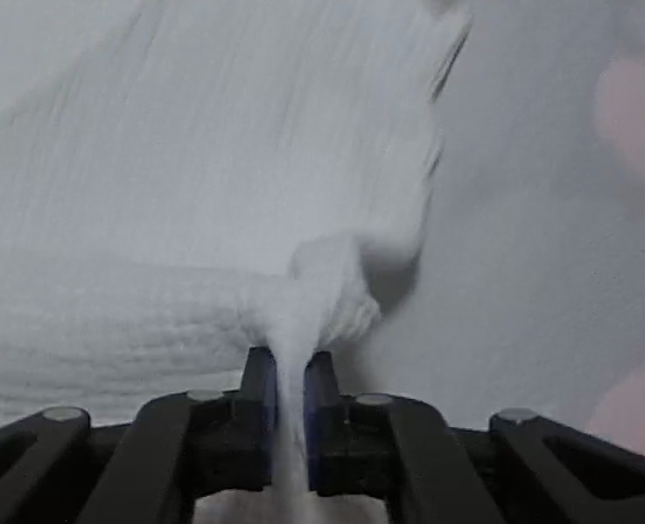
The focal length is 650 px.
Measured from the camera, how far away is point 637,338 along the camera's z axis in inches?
8.95

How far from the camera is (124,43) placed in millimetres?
247

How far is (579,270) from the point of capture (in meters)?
0.234

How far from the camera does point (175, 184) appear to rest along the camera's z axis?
22.8 centimetres

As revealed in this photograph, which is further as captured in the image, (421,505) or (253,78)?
(253,78)

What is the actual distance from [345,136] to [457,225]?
53 millimetres

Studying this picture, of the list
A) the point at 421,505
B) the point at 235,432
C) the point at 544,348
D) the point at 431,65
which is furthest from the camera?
the point at 431,65

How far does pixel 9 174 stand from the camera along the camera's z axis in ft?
0.729

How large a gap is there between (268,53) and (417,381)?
13.9 cm

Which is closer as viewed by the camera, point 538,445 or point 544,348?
point 538,445

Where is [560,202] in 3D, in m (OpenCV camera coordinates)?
(0.093, -0.022, 0.244)

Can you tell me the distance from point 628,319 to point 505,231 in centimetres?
6.0

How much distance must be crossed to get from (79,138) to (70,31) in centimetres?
5.4

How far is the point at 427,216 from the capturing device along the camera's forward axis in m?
0.236

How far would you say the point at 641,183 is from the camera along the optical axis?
0.252 meters

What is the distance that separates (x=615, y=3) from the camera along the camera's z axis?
0.951 feet

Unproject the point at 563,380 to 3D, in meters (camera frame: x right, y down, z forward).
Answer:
(0.085, 0.043, 0.219)

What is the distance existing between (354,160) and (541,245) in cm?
7.7

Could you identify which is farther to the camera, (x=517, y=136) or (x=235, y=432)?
(x=517, y=136)

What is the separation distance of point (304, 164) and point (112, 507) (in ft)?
0.597

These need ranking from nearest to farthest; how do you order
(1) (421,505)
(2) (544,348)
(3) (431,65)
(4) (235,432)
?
(1) (421,505) → (4) (235,432) → (2) (544,348) → (3) (431,65)

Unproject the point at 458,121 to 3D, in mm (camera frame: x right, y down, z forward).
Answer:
(54, -55, 252)

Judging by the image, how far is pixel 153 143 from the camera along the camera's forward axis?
233 millimetres
